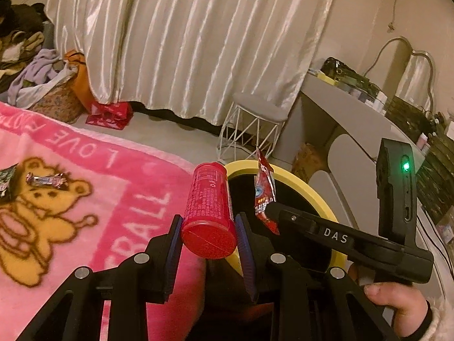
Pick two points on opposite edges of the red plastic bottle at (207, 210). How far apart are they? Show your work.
Actual size: about 3.0 cm
Opposite edges: (183, 215), (231, 207)
Apparent size = sqrt((231 - 183)^2 + (215 - 207)^2) = 49 px
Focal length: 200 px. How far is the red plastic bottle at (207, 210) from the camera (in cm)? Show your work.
Depth = focal length * actual size / apparent size = 200 * 3.0 / 49 = 12.2 cm
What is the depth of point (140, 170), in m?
0.323
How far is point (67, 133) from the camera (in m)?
0.324
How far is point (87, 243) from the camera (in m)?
0.200
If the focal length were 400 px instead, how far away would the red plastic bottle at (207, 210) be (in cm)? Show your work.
Depth = focal length * actual size / apparent size = 400 * 3.0 / 49 = 24.5 cm
